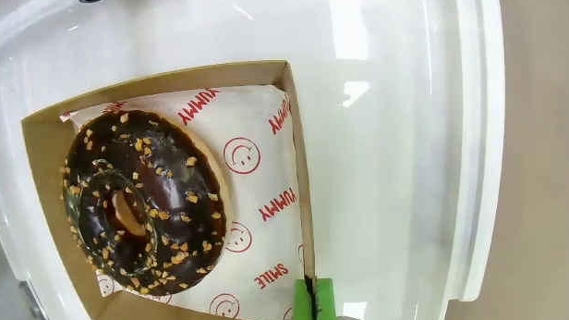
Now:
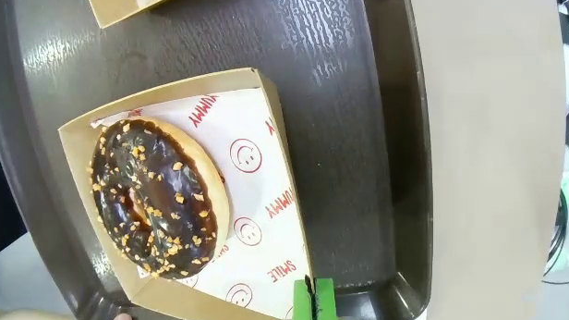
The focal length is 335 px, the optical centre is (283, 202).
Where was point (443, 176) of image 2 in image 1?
[506, 256]
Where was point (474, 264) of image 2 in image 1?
out of view
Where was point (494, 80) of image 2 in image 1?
out of view
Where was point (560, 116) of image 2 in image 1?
out of view
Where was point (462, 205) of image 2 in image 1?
[524, 314]
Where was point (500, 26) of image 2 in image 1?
out of view
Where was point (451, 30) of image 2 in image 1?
out of view
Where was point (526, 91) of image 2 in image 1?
out of view
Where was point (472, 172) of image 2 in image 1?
[560, 250]
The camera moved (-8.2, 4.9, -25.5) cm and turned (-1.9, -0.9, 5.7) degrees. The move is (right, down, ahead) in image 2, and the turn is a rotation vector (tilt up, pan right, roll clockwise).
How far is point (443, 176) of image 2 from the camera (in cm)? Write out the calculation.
Match in image 1: (506, 256)
Lens distortion: too large to triangulate
Estimated depth ≈ 41.7 cm
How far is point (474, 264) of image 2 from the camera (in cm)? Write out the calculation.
Match in image 1: out of view, so can't triangulate
Estimated depth ≈ 46.9 cm
